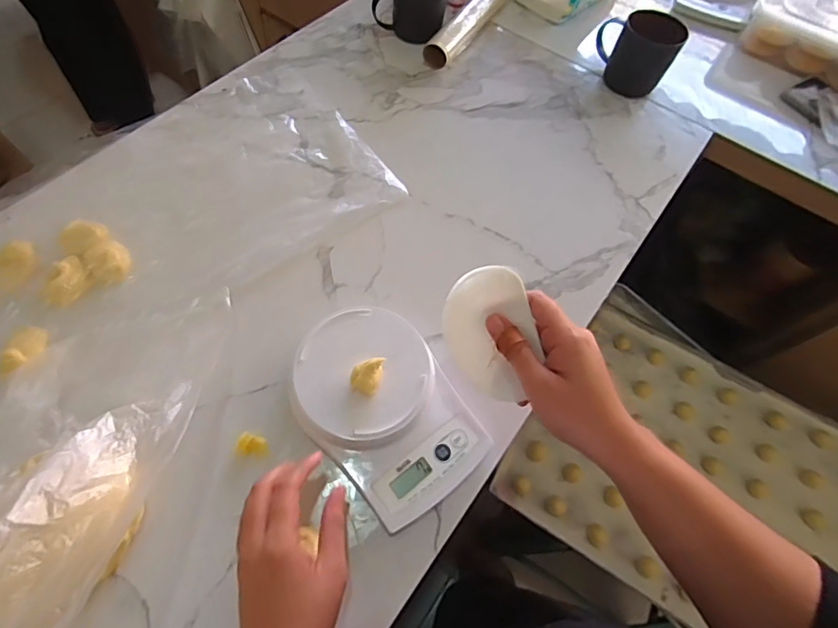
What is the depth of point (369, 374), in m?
0.438
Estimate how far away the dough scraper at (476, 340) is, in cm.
37.2
